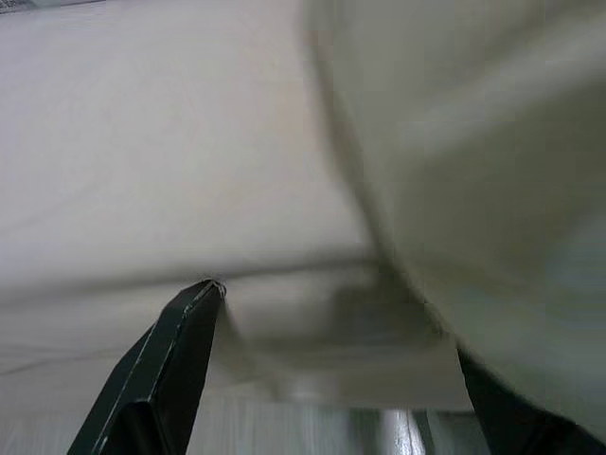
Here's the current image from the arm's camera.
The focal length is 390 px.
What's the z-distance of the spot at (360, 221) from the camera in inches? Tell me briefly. Around 3.7 inches.
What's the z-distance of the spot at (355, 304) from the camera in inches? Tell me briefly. Around 4.1 inches.
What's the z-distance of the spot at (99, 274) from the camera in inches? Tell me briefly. Around 4.2 inches.
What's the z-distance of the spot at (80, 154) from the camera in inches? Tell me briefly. Around 4.8 inches.
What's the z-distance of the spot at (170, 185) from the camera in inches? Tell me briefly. Around 4.5 inches.
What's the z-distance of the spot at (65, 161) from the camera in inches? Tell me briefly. Around 4.9 inches.
